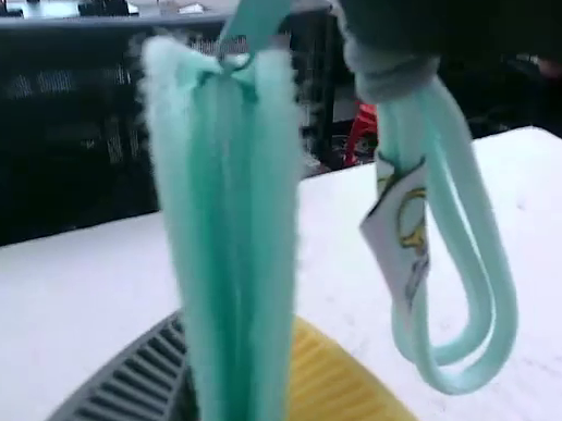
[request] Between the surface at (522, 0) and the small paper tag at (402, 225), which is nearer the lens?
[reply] surface at (522, 0)
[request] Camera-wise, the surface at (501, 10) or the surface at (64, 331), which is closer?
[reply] surface at (501, 10)
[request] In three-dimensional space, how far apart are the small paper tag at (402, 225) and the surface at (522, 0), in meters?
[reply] 0.054
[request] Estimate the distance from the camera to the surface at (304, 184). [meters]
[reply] 0.561
